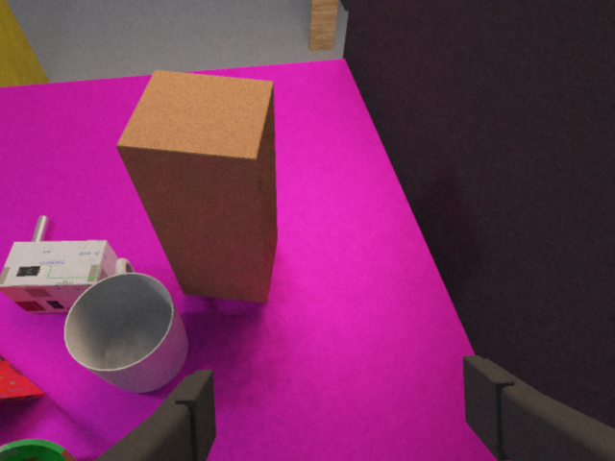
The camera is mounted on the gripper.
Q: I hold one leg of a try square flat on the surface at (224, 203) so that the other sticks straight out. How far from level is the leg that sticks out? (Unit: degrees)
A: 0
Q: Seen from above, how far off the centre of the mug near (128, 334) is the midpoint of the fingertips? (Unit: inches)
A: 8.0
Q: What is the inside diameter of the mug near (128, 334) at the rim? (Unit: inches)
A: 3.5
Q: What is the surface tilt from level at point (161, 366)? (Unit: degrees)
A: 88
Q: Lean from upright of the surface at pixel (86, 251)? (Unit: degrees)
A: 90
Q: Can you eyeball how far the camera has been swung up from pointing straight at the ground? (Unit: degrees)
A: 35
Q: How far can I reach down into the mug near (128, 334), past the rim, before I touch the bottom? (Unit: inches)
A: 3.3
